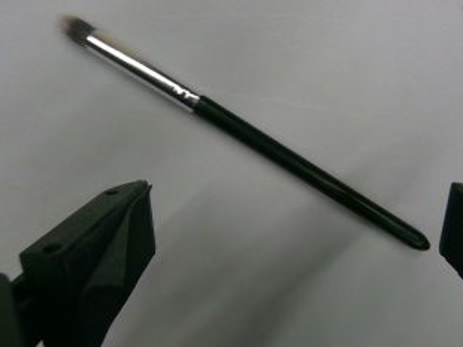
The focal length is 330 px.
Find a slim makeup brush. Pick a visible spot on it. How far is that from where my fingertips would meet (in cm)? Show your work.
Where the fingertips would meet: at (293, 201), depth ≈ 11.4 cm
Slim makeup brush: at (248, 135), depth ≈ 11.9 cm
Ahead = object depth - fingertip depth = 11.9 - 11.4 = 0.5 cm
Right of the fingertips ≈ -1.6 cm
Down from the fingertips ≈ -2.4 cm
Straight-line distance = sqrt(ahead^2 + right^2 + down^2) = sqrt(0.5^2 + (-1.6)^2 + (-2.4)^2) = 2.9 cm
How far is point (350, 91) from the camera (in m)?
0.125
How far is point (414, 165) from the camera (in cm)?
12.9
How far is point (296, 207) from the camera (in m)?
0.124
